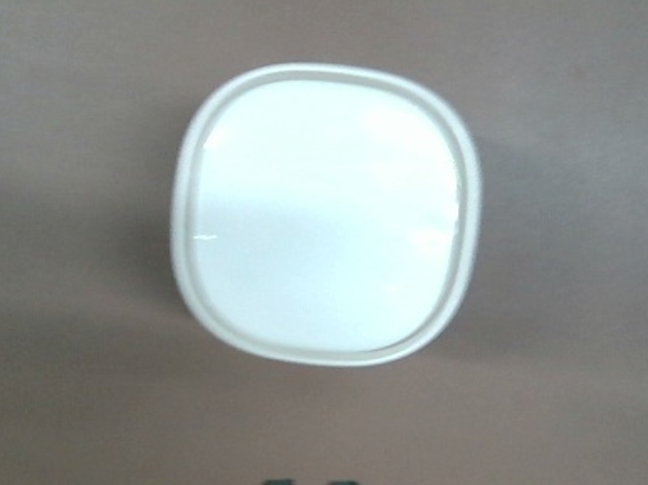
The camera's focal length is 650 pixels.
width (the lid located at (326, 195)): 12.7 cm
